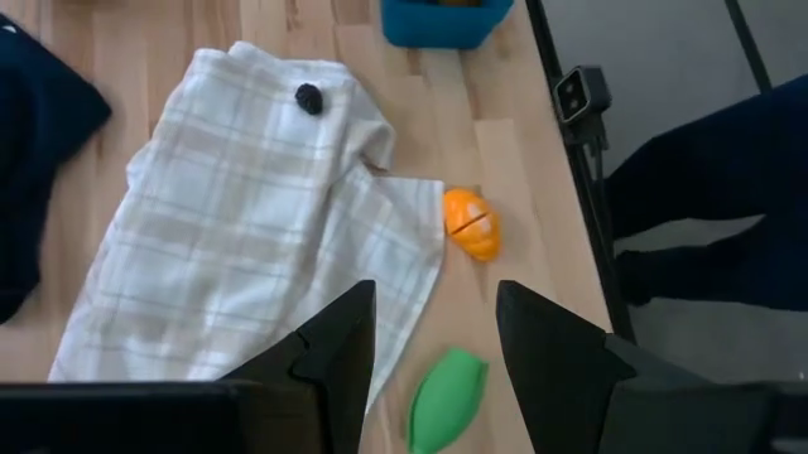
**Question:** gripper to the small dark berry near (309, 95): go left or go right?
**Answer:** Left

**Question:** Please state the horizontal and vertical adjustment that aligns the gripper's axis with the dark navy cloth near (54, 109).
**Answer:** 11.9 inches to the left, then 1.4 inches up

**Question:** How far ahead of your fingertips is the dark navy cloth near (54, 109), counting only the way the gripper faces?
**Answer:** 9.9 inches

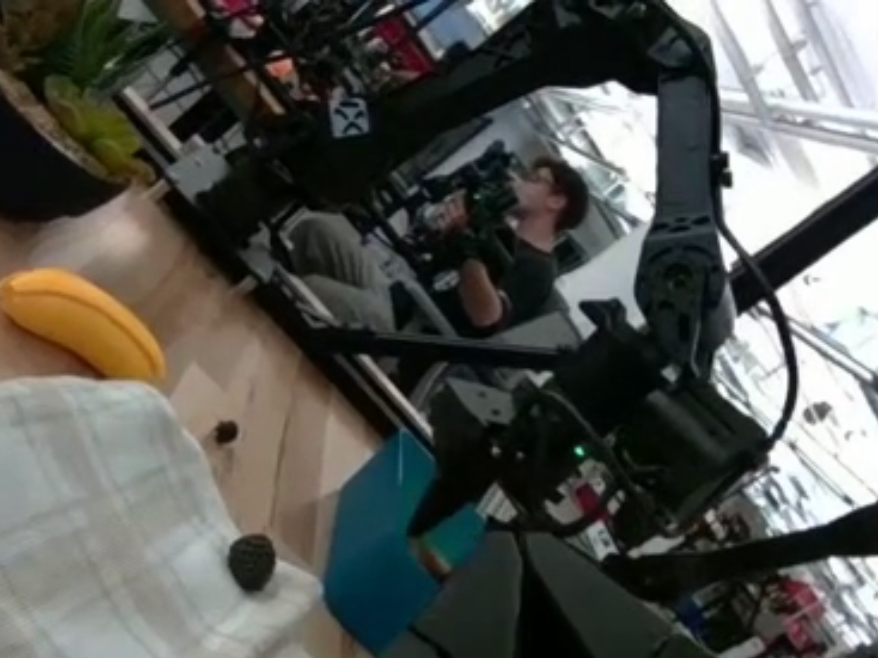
**Question:** gripper to the small potted plant near (41, 142): go left or go right?
**Answer:** Left

**Question:** How far ahead of your fingertips is the small potted plant near (41, 142), counting only the way the gripper faces?
**Answer:** 13.7 inches

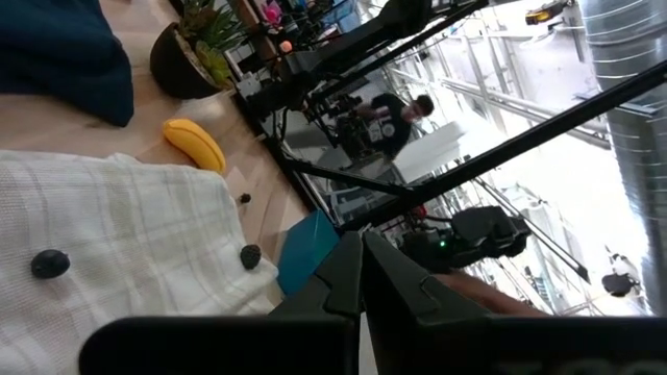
**Question:** gripper to the small dark berry near (49, 265): go left or go right?
**Answer:** Left

**Question:** How far ahead of your fingertips is the small dark berry near (49, 265), counting only the way the gripper faces?
**Answer:** 2.0 inches

